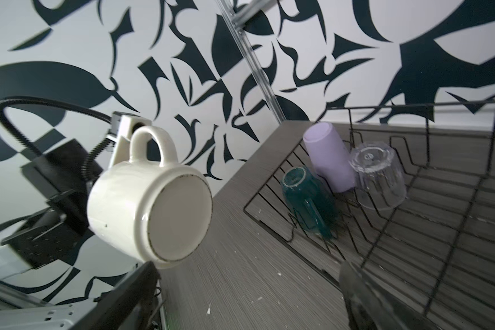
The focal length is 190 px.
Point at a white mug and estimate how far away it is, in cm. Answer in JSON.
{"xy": [150, 199], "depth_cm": 14.1}
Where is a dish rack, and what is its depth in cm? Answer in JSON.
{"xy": [445, 251], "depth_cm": 27.6}
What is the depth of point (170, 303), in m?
0.489
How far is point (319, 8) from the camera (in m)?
0.477
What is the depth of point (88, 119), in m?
0.554
